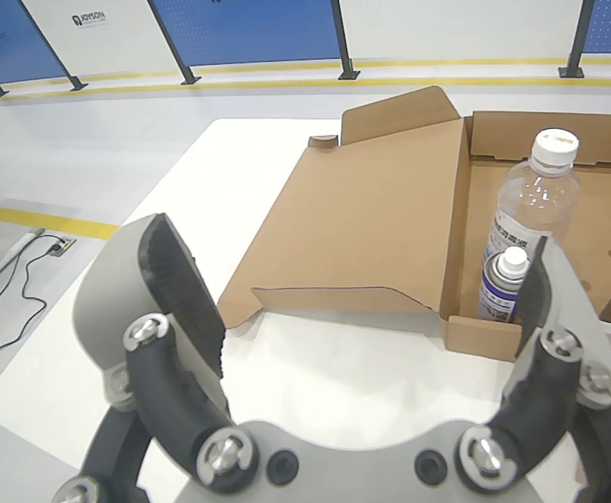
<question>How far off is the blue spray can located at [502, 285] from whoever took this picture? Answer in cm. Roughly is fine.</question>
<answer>The blue spray can located at [502, 285] sits about 26 cm away.</answer>
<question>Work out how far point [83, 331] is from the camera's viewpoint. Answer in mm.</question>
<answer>Close to 95 mm.</answer>
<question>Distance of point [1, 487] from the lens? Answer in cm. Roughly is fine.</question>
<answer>Around 131 cm.</answer>
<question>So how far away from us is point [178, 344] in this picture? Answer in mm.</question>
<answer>Maybe 91 mm.</answer>
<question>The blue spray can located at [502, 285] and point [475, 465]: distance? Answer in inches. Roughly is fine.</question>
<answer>10 in or so.</answer>
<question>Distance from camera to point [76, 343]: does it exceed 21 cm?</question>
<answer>Yes.</answer>
